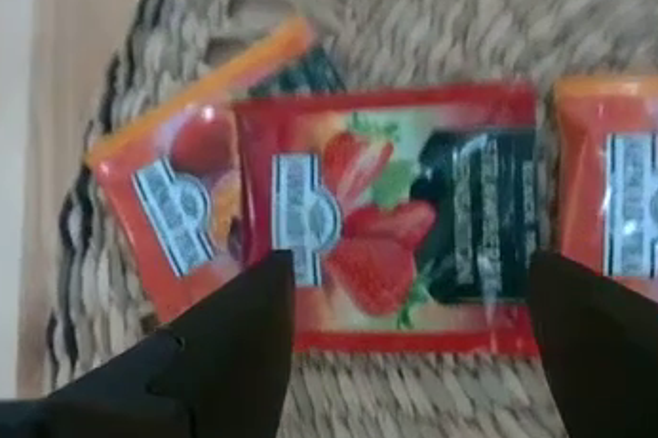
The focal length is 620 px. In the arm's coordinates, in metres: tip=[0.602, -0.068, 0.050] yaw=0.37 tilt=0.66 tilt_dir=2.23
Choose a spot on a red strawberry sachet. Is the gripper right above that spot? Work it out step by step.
Red strawberry sachet: at (392, 174)
Going straight down, the gripper lands at: (439, 289)
Offset right in the picture ≈ -0.010 m
Offset up in the picture ≈ 0.026 m
Picture right, in the arm's axes = (cos(yaw), sin(yaw)) = (cos(0.37), sin(0.37)) = (0.932, 0.362)
Picture up, in the arm's axes = (-sin(yaw), cos(yaw)) = (-0.362, 0.932)
Move = offset right · picture right + offset up · picture up = -0.010 · (0.932, 0.362) + 0.026 · (-0.362, 0.932) = (-0.019, 0.021) m
New position = tip + move = (0.602, -0.068) + (-0.019, 0.021) = (0.583, -0.047) m
Length of the move = √((-0.019)² + 0.021²) = 0.028 m
Lined up (within 0.02 m)? 0.028 ≥ 0.02, so no
